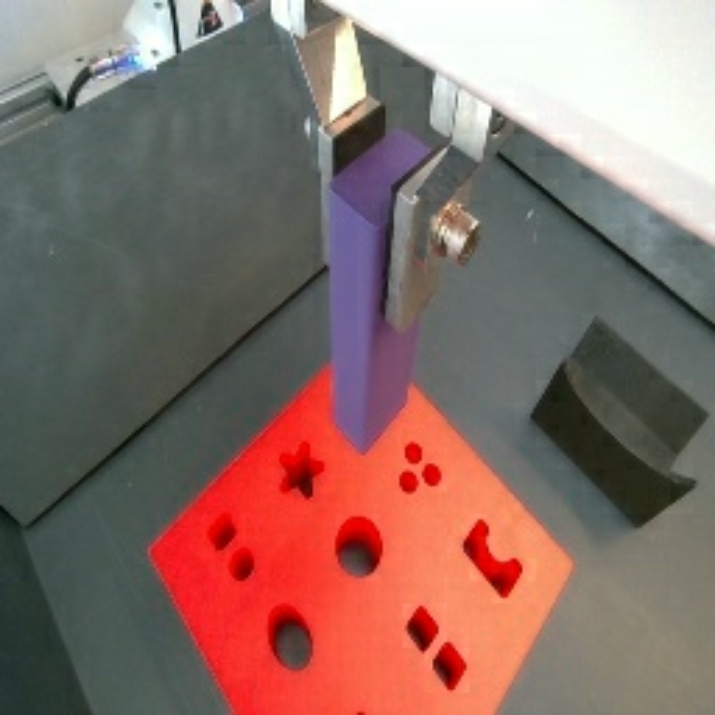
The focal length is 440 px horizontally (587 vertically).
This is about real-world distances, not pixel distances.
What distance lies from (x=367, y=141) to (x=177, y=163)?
1.055 feet

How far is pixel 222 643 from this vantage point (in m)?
0.301

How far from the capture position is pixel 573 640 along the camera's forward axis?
1.162 ft

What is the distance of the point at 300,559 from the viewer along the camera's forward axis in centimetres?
32.6

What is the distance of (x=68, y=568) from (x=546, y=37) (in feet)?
1.427

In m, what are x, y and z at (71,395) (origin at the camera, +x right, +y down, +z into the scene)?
(-0.239, 0.022, 0.374)

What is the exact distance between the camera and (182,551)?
32.6cm

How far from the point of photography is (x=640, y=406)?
1.420 ft

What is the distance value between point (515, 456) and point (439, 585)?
14.8 centimetres

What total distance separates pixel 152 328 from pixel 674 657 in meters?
0.495

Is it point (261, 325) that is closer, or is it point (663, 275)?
point (261, 325)

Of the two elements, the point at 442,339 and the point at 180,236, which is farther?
the point at 442,339

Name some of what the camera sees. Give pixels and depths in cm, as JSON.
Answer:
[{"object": "red block", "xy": [420, 548], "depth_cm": 33.3}]

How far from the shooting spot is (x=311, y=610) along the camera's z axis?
31.2cm

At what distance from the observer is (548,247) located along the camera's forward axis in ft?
1.792

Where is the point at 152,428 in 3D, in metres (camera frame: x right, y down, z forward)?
(-0.191, 0.050, 0.422)

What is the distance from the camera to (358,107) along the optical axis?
5.29 inches

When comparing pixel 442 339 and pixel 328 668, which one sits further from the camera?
pixel 442 339
